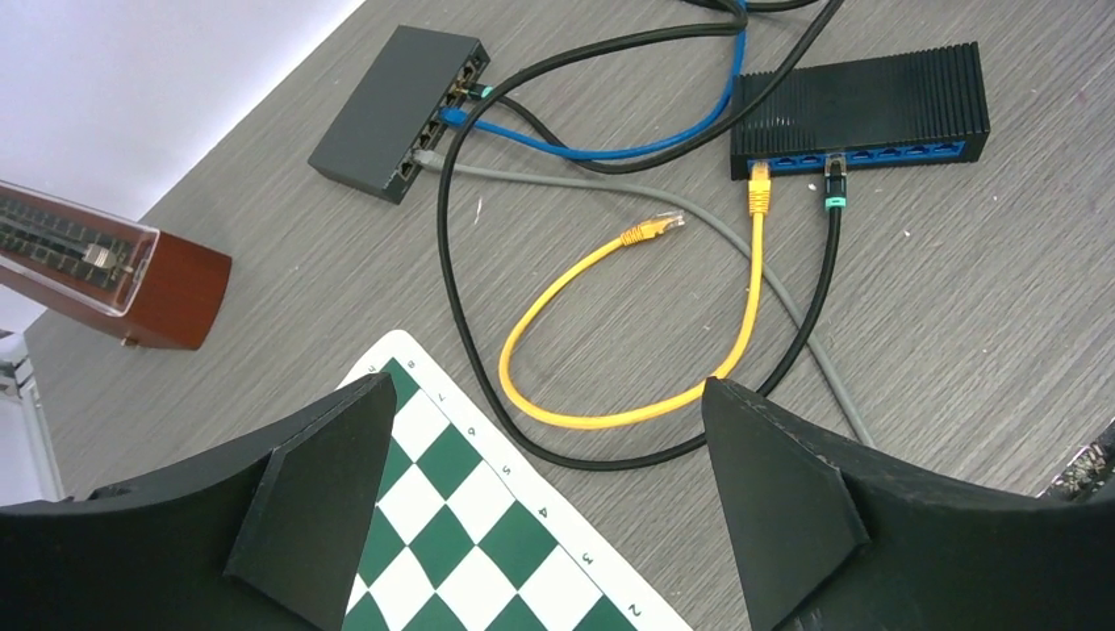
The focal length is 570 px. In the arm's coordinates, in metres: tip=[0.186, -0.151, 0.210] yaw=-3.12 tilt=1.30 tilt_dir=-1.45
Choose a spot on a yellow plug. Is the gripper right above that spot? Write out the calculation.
Yellow plug: at (652, 229)
Where the gripper would land: (671, 483)
Error right in the picture ≈ 0.003 m
Error up in the picture ≈ 0.161 m
Picture right, in the arm's axes = (cos(yaw), sin(yaw)) = (cos(-3.12), sin(-3.12)) = (-1.000, -0.022)
Picture up, in the arm's axes = (-sin(yaw), cos(yaw)) = (0.022, -1.000)
Move = error right × picture right + error up × picture up = 0.003 × (-1.000, -0.022) + 0.161 × (0.022, -1.000) = (0.001, -0.161) m
Goal = tip + move = (0.186, -0.151) + (0.001, -0.161) = (0.187, -0.312) m
Length of the move = √(0.001² + (-0.161)²) = 0.161 m
Lined up (within 0.02 m)? 0.161 ≥ 0.02, so no
